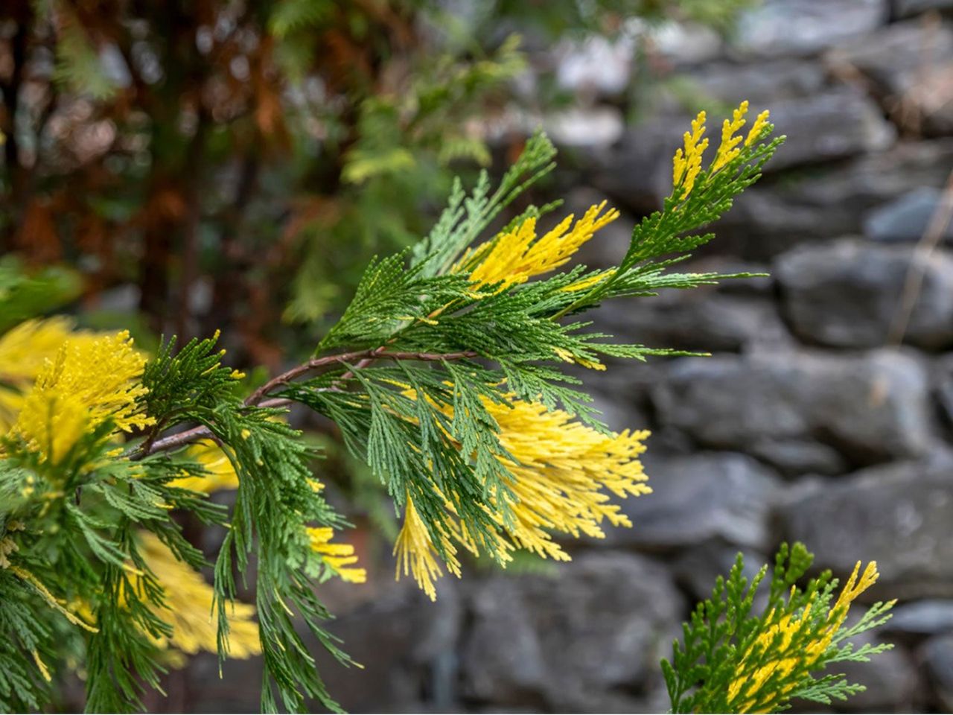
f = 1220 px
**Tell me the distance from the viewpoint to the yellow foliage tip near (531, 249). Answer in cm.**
around 48.6 cm

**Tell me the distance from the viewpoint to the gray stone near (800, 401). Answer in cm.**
around 147.8 cm

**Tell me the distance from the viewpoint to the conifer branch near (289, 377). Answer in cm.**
around 49.1 cm

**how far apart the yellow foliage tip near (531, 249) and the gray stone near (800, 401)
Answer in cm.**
around 106.4 cm

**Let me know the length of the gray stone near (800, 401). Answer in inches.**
around 13.3 in

